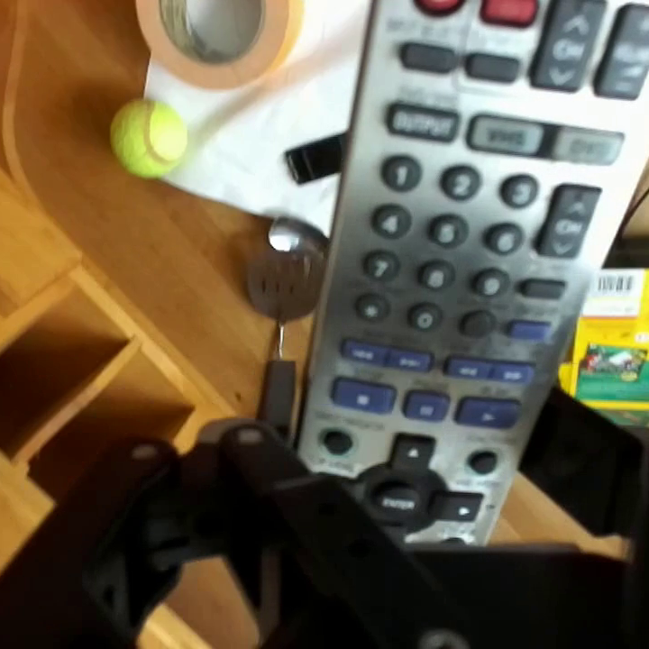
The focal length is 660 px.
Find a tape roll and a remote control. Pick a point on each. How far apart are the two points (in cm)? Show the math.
Tape roll: pixel (219, 41), depth ≈ 51.9 cm
Remote control: pixel (516, 88), depth ≈ 10.6 cm
Gap across the image ≈ 20.4 cm
Depth gap = 51.9 - 10.6 = 41.3 cm
Straight-line distance = √(gap across the image² + depth gap²) = √(20.4² + 41.3²) = 46.1 cm
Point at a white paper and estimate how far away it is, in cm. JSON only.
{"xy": [247, 123], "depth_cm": 54.0}
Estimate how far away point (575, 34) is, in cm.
10.2
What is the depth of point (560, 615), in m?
0.084
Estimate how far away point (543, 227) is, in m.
0.116
